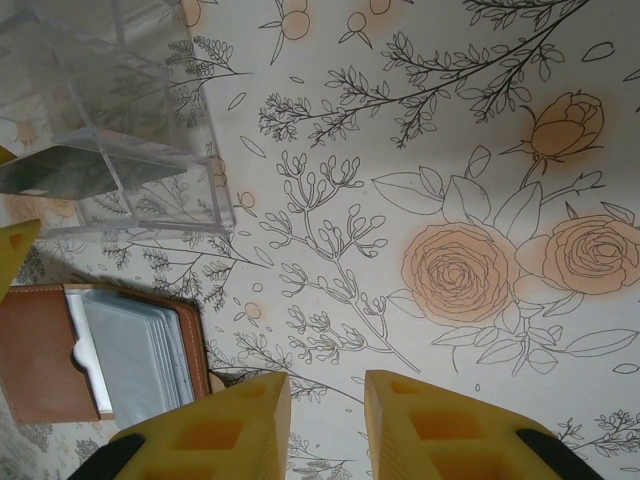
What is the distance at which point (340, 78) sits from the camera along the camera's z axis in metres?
0.13

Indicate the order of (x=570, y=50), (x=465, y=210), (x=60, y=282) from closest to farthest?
(x=570, y=50) → (x=465, y=210) → (x=60, y=282)

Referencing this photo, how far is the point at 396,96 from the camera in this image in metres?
0.13

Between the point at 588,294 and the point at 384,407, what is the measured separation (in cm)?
9.0

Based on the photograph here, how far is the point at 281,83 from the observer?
14.4 cm

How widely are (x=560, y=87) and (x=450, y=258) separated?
0.06m

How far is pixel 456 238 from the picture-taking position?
13.5 cm

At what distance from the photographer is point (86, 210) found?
0.22 meters

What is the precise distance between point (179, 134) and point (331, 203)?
7.7cm

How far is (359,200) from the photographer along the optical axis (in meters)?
0.15

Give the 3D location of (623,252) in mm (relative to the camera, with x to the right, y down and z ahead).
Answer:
(89, 4, 114)

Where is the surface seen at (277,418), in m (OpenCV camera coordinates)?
(-0.009, 0.034, 0.073)

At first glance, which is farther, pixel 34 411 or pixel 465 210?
pixel 34 411

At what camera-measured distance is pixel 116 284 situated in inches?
9.05

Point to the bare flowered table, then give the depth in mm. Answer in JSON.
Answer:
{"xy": [450, 150], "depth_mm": 126}

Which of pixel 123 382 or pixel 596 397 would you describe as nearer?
pixel 596 397

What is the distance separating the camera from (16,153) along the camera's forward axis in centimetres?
23.0

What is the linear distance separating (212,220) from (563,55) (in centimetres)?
14.5
